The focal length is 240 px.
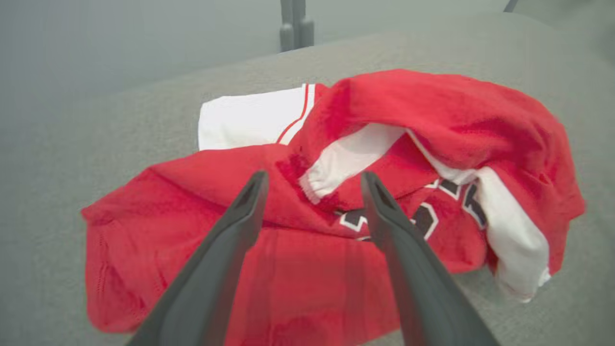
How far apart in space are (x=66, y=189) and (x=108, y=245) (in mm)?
81

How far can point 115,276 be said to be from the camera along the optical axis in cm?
15.9

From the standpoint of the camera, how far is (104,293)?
15.5 centimetres

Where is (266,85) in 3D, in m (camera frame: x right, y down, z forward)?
(-0.048, -0.091, 0.261)

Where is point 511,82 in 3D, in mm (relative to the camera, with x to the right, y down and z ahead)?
(273, -112, 302)

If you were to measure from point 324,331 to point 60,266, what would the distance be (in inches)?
8.11

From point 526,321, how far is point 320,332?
0.519ft

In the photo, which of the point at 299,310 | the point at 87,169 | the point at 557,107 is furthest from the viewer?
the point at 557,107

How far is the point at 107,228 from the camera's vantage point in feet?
0.591

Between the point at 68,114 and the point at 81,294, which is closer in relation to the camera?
the point at 81,294

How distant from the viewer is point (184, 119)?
240 mm

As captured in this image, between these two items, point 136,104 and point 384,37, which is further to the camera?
point 384,37

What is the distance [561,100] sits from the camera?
29.1 cm

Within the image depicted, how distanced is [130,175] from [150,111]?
7.8cm

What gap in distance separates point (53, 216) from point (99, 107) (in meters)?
0.128

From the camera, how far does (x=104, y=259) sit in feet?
0.549

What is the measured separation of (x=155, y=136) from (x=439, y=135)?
0.248 metres

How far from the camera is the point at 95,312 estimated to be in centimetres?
15.0

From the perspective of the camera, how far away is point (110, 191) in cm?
19.7

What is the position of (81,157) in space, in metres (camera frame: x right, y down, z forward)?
(-0.222, -0.008, 0.215)

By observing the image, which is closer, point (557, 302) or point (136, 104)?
point (557, 302)

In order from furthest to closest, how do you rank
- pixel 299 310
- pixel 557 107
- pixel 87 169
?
pixel 557 107
pixel 87 169
pixel 299 310

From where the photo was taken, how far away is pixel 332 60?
0.931 ft
